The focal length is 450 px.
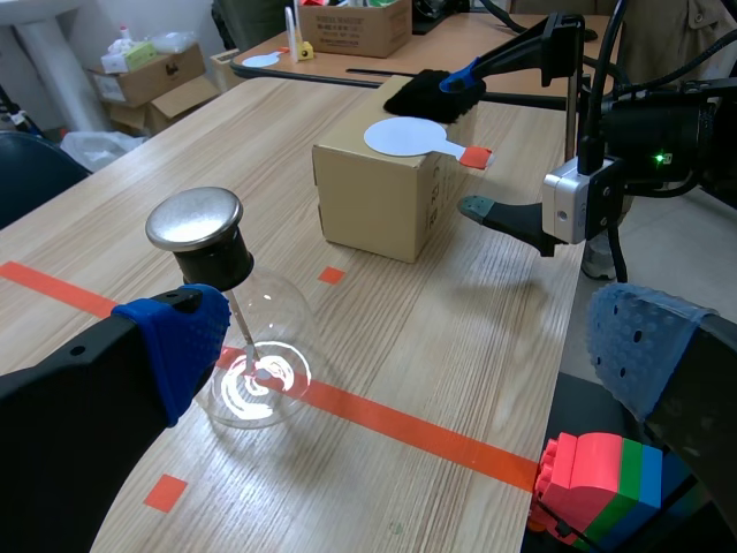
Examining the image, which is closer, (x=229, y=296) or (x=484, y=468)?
(x=229, y=296)

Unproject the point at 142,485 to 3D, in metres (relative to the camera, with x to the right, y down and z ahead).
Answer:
(-0.148, 0.129, 0.288)

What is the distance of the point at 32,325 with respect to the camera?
39.5 cm

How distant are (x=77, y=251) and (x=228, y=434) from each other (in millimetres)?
296

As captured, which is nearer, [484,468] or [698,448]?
[698,448]

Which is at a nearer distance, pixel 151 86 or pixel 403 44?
pixel 403 44

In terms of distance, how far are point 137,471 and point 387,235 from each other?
26.6cm

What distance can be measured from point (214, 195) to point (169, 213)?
0.025m

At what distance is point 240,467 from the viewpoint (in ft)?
0.962

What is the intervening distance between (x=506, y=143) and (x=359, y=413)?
41.9 cm

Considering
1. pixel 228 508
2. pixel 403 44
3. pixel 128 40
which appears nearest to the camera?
pixel 228 508

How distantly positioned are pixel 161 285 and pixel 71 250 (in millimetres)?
132

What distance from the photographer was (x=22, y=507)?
0.202 feet

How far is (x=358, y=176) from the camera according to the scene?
1.256 ft

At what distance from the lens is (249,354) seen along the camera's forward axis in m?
0.295

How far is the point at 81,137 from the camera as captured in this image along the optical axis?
1.829m

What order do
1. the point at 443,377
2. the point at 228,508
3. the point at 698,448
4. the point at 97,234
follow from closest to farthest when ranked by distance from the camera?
the point at 698,448 → the point at 228,508 → the point at 443,377 → the point at 97,234

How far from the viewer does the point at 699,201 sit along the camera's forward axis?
65.97 inches

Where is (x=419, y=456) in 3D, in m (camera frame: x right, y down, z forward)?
(0.031, 0.111, 0.291)

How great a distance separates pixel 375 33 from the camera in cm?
79.8

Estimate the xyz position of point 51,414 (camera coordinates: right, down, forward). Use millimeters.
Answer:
(-47, 19, 65)

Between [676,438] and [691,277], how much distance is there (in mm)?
1627

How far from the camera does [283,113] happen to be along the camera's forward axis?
26.90 inches
